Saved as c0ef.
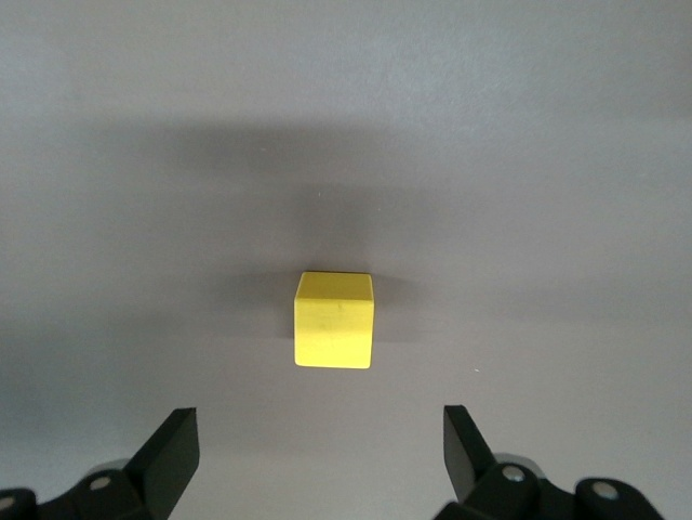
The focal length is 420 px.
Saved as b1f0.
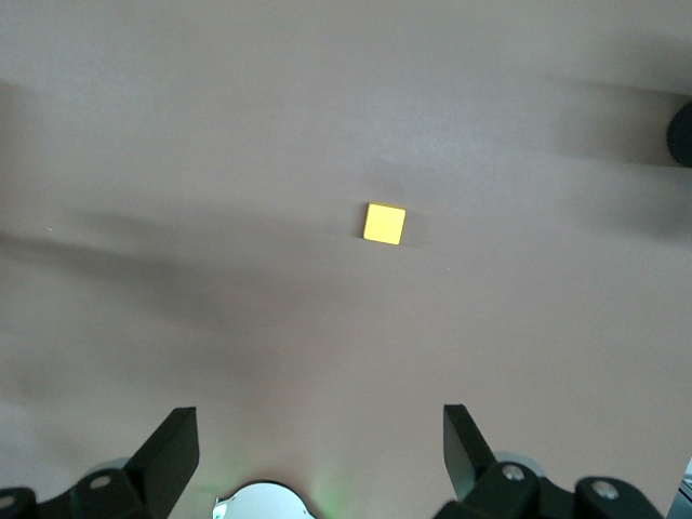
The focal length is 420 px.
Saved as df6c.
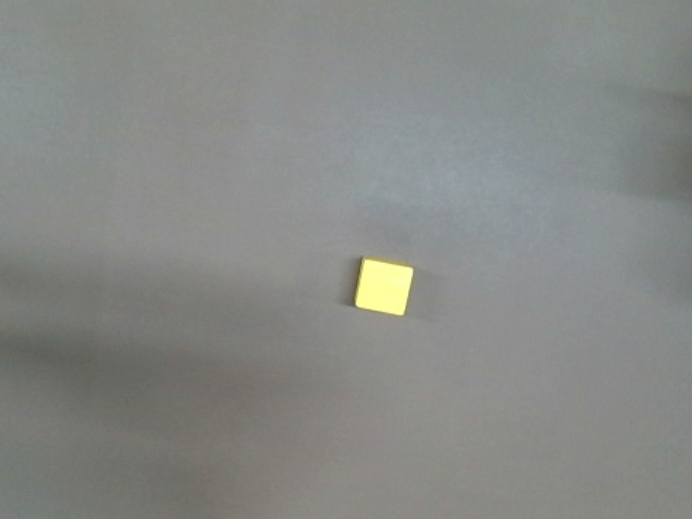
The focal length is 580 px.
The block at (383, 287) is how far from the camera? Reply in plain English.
The block at (383, 287) lies at roughly 58.0 cm from the camera.
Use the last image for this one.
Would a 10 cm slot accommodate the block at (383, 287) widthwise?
yes
